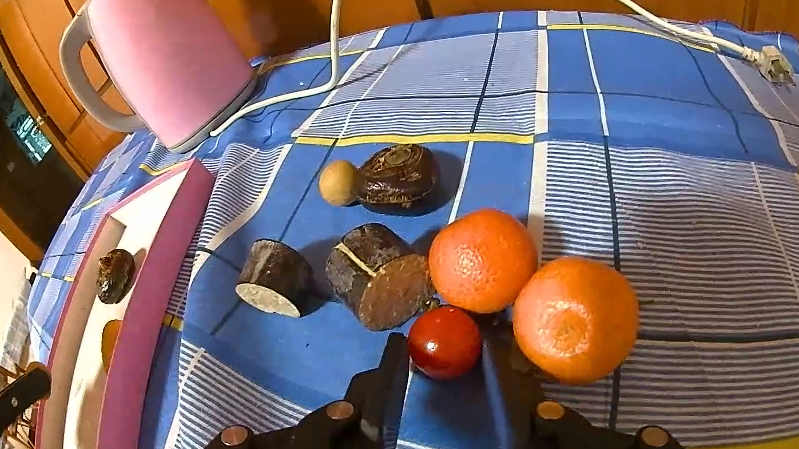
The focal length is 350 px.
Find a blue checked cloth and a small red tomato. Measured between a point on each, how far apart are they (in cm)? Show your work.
Blue checked cloth: pixel (548, 122), depth ≈ 19.3 cm
Small red tomato: pixel (443, 341), depth ≈ 11.2 cm
Difference across the image ≈ 12.2 cm
Depth difference = 19.3 - 11.2 = 8.1 cm
Straight-line distance = √(difference across the image² + depth difference²) = √(12.2² + 8.1²) = 14.6 cm
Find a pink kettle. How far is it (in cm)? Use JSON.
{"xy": [170, 55], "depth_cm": 23.3}
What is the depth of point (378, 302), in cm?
12.3
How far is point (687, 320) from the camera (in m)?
0.114
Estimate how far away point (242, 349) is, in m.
0.139
